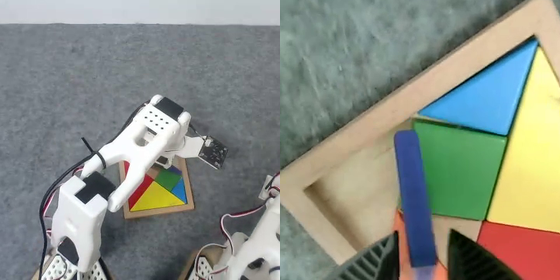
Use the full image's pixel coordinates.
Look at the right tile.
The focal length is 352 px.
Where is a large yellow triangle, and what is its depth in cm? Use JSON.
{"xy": [551, 164], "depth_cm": 14.8}
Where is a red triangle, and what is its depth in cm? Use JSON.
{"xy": [536, 257], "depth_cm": 16.9}
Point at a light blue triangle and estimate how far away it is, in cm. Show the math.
Position in the image: (485, 98)
Opposite edges: (476, 75), (510, 127)
Size in the image = sqrt((510 - 476)^2 + (127 - 75)^2) = 62 px
Real size: about 2.5 cm
Depth = focal length * real size / size in the image = 352 * 2.5 / 62 = 14.2 cm
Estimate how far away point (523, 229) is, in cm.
16.1
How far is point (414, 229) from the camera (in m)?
0.118
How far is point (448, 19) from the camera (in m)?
0.128
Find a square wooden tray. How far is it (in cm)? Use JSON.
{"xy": [304, 190], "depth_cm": 14.5}
